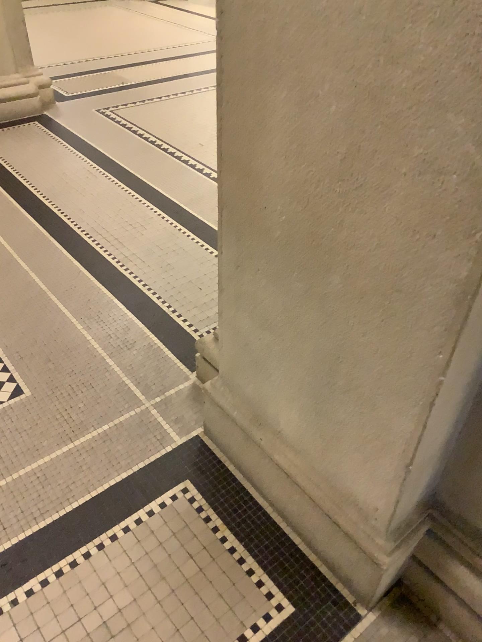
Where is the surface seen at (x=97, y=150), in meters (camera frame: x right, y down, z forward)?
(-0.97, -1.12, 3.63)

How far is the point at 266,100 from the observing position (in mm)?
969

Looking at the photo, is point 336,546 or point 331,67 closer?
point 331,67

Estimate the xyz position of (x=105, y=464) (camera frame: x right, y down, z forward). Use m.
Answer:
(-0.42, 0.47, 1.66)

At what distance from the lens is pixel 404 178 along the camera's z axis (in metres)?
0.80

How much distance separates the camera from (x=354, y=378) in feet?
3.57

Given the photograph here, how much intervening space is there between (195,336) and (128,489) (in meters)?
0.66

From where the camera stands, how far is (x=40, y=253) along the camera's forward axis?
2.61 m

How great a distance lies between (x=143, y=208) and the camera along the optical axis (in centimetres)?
298

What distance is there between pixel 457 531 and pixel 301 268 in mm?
730

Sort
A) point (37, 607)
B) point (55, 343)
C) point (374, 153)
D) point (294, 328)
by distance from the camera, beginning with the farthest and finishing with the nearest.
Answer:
point (55, 343) > point (37, 607) > point (294, 328) > point (374, 153)

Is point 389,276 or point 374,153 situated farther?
point 389,276

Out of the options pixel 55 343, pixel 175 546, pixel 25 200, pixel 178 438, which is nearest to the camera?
pixel 175 546

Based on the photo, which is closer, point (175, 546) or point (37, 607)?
point (37, 607)

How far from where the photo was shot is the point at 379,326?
970 millimetres

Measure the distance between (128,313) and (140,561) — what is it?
3.54ft

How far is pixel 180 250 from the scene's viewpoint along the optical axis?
264 centimetres

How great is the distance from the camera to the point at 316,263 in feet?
3.43

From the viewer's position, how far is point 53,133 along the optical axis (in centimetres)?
389

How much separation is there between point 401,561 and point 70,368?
51.0 inches

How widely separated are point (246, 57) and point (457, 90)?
1.40 ft

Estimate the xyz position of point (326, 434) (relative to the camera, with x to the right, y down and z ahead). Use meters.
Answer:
(0.20, 0.28, 1.24)

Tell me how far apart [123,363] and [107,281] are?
0.56m
